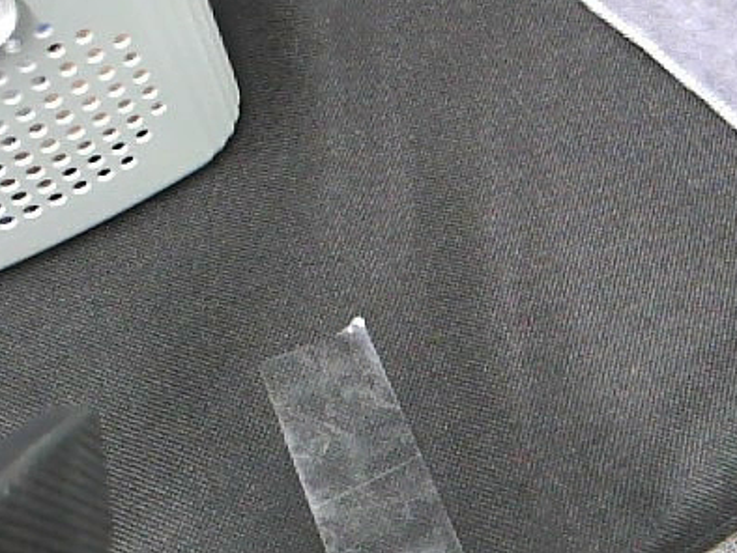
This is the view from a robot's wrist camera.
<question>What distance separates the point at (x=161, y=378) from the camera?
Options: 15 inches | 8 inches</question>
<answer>15 inches</answer>
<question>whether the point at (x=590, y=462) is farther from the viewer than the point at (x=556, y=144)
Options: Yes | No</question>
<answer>No</answer>
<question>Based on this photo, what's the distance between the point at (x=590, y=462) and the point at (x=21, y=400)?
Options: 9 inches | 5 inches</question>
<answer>9 inches</answer>
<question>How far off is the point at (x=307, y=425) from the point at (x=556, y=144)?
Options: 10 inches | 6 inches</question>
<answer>6 inches</answer>
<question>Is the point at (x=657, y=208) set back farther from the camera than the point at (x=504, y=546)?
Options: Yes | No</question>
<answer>Yes</answer>
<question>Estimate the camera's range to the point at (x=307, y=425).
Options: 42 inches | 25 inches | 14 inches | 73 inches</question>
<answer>14 inches</answer>
